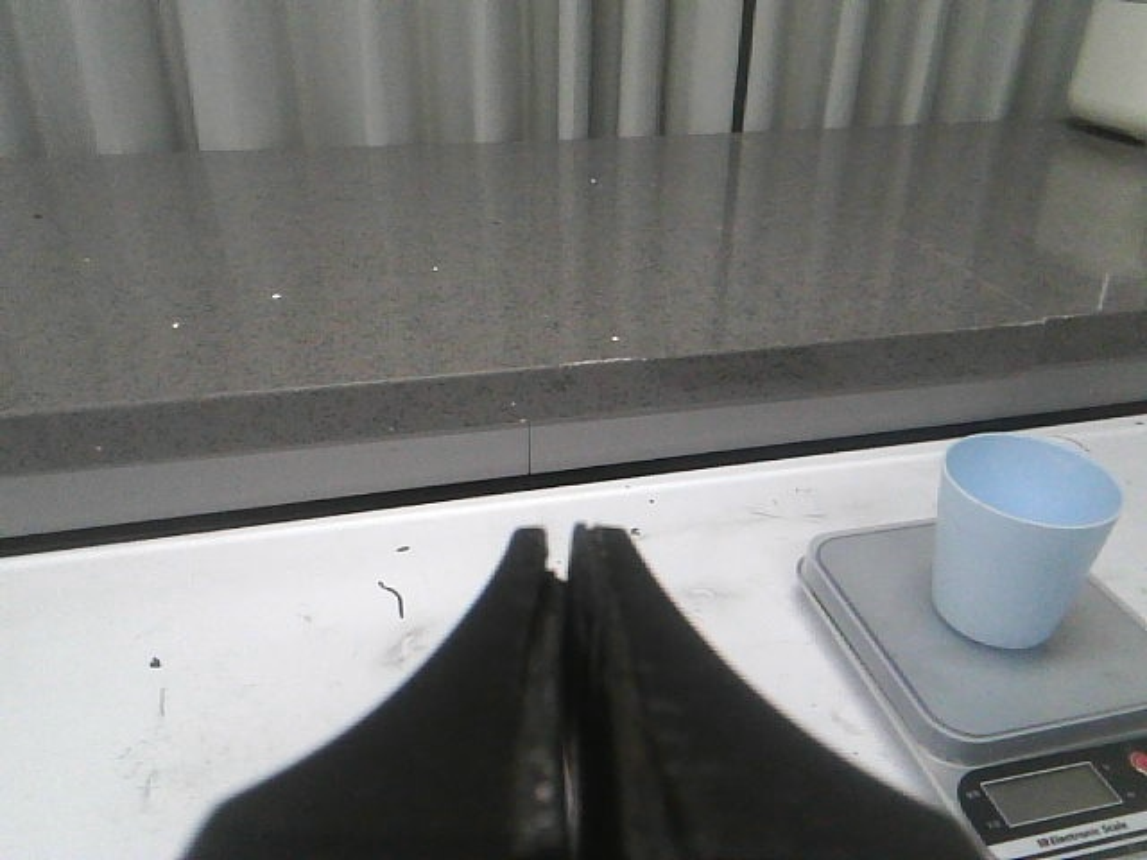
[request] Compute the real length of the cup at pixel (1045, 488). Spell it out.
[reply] Ten centimetres
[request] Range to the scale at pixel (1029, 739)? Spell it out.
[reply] Thirty-eight centimetres
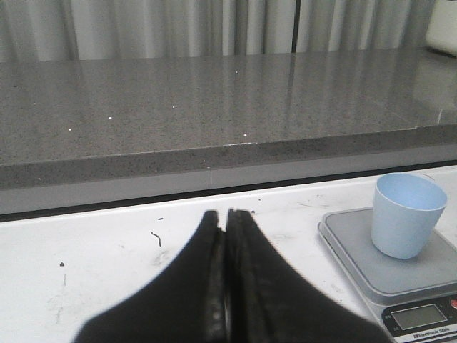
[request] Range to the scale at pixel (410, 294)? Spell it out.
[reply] Thirty-eight centimetres
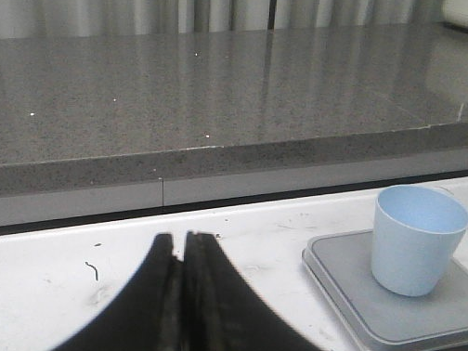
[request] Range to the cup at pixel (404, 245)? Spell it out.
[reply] Thirty-nine centimetres
